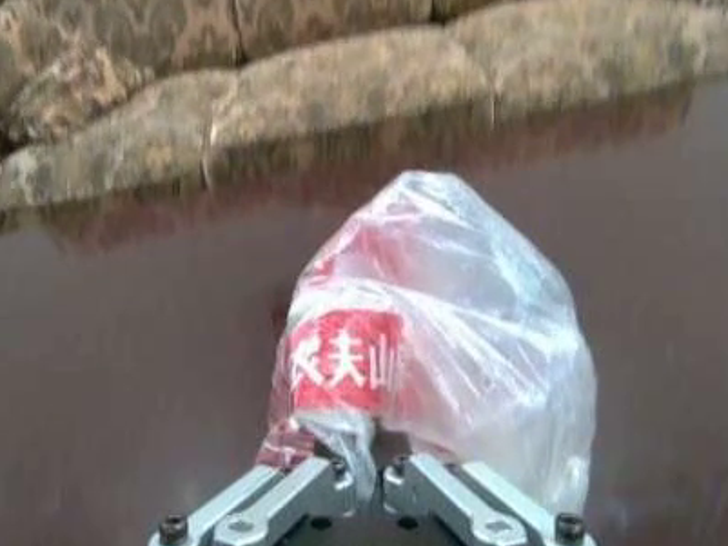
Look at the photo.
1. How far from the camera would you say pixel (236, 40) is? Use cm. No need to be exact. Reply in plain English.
Measured from the camera, pixel (236, 40) is 164 centimetres away.
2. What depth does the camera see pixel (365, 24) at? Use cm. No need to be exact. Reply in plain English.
Relative to the camera, pixel (365, 24) sits at a depth of 163 centimetres.
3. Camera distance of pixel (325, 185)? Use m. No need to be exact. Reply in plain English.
Pixel (325, 185) appears at a camera distance of 0.72 metres.
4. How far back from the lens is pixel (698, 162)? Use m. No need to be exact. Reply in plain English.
Relative to the camera, pixel (698, 162) sits at a depth of 0.61 metres.
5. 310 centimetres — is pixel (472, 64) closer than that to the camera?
Yes.
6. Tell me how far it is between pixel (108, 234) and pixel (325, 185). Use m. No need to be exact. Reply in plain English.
Pixel (108, 234) and pixel (325, 185) sit about 0.27 metres from each other.
